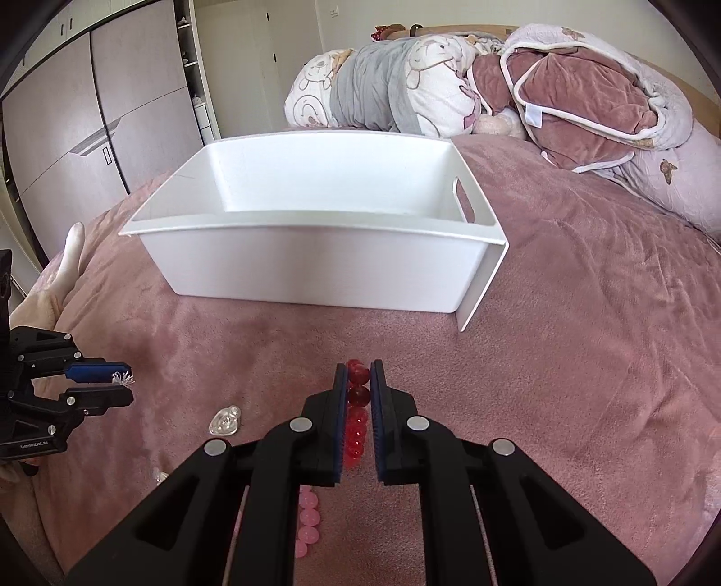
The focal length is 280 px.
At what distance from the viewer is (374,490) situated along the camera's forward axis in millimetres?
137

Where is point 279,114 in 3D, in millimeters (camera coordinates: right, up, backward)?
(-854, 1952, -2357)

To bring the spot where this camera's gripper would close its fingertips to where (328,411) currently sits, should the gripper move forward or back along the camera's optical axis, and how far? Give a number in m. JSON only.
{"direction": "back", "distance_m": 0.042}

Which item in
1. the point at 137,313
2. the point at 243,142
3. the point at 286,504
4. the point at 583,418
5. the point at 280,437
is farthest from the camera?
the point at 243,142

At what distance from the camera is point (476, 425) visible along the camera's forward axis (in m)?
0.158

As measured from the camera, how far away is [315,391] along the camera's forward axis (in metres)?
0.188

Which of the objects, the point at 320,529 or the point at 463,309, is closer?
the point at 320,529

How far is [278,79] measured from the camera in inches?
81.52

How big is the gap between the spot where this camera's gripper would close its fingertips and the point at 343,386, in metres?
0.028

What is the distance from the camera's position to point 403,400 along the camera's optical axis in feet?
0.308

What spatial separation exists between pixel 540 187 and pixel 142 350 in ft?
2.121

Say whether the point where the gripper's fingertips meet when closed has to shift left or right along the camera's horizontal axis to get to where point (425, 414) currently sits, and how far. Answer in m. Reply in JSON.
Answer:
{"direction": "right", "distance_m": 0.042}

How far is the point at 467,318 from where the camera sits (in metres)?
0.211

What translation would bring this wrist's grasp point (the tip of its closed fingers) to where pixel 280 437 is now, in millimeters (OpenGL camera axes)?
(-25, -4, 56)

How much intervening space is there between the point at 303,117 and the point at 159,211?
1092 mm

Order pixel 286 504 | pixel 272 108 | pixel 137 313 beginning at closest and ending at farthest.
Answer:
pixel 286 504, pixel 137 313, pixel 272 108

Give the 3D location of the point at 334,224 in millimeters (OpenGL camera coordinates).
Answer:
(-15, 43, -155)

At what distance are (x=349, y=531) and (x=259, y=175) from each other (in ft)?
1.165

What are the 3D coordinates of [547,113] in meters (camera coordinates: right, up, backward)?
(0.483, 0.479, -0.466)

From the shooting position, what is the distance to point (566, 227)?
33.4 centimetres

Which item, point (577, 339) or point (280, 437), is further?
point (577, 339)

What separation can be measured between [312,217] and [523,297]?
0.680 ft

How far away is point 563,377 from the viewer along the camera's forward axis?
0.169 meters

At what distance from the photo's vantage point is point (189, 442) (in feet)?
0.509

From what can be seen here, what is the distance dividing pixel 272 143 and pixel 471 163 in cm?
34.0

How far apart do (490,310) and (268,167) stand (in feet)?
0.940

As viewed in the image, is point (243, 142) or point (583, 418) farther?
point (243, 142)
